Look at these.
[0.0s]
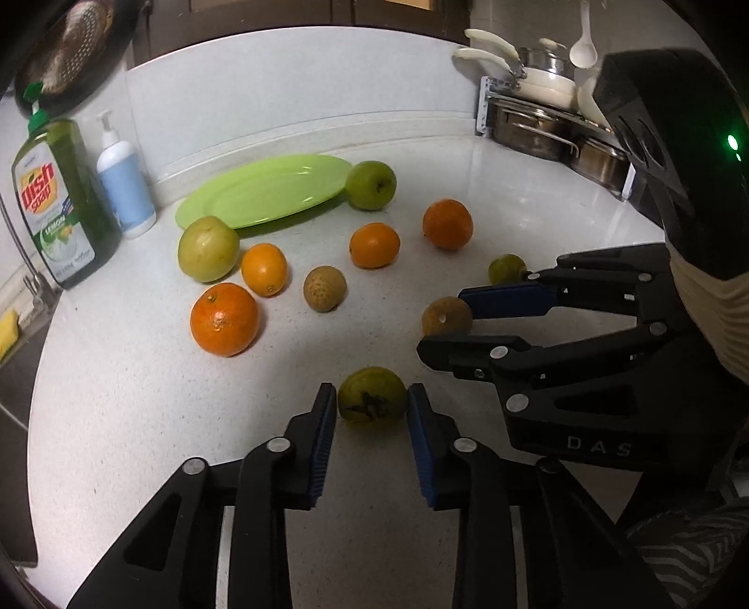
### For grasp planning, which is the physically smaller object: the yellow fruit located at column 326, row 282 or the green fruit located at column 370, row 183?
yellow fruit

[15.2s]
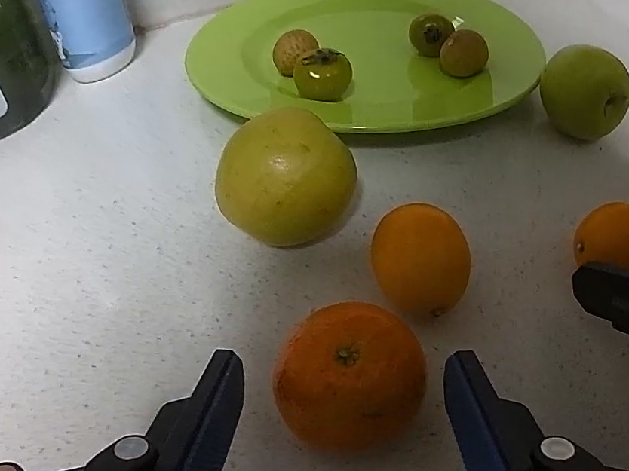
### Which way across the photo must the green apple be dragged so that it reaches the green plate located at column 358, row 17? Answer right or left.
left

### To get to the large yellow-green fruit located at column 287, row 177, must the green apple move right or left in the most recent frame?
left

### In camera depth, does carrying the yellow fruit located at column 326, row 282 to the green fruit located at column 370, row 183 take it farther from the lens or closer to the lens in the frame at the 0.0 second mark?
farther

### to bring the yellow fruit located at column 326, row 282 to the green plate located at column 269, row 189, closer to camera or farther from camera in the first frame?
farther

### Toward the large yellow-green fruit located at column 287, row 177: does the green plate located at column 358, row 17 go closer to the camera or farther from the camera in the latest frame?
closer

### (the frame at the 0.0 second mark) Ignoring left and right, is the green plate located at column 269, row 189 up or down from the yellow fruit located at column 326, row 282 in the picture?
up

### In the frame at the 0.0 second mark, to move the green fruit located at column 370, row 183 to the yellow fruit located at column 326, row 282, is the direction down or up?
down

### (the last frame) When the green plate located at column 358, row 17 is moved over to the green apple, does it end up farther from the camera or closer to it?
closer

